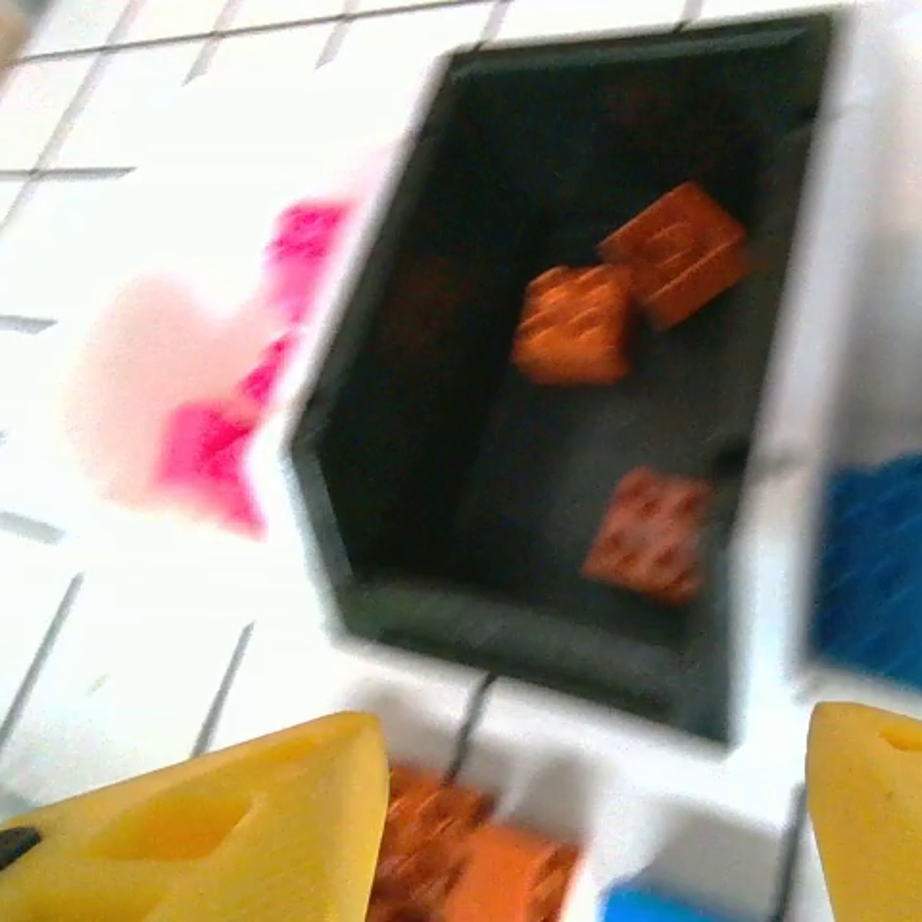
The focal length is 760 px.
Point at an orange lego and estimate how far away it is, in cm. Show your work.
Position in the image: (680, 248)
Opposite edges: (633, 288), (729, 218)
Size in pixels = √((729 - 633)² + (288 - 218)²) = 119 px
True size ≈ 3.9 cm
Distance from the camera = focal length · true size / size in pixels = 760 · 3.9 / 119 = 24.9 cm
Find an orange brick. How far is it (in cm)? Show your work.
Position in the image: (579, 312)
Opposite edges: (571, 269), (571, 383)
Size in pixels = 383 - 269 = 114 px
True size ≈ 3.8 cm
Distance from the camera = focal length · true size / size in pixels = 760 · 3.8 / 114 = 25.3 cm
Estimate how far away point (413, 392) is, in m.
0.23
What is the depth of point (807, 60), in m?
0.18
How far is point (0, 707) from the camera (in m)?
0.31
